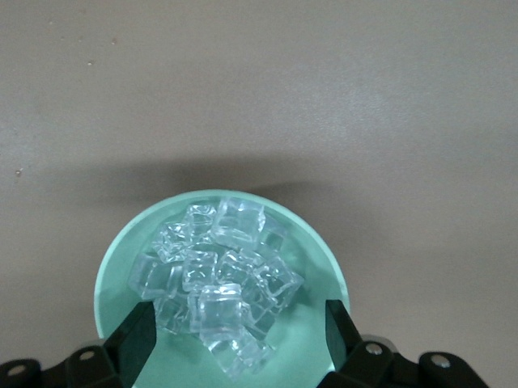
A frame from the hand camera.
Give the depth of the pale green bowl seen at (x=179, y=363) relative to the camera.

roughly 19.3 cm

Please report the distance between the fingertips and the ice cube seen at (x=238, y=224).

roughly 4.5 cm

Operator check: the pale green bowl seen at (x=179, y=363) left or right of TCP?

left

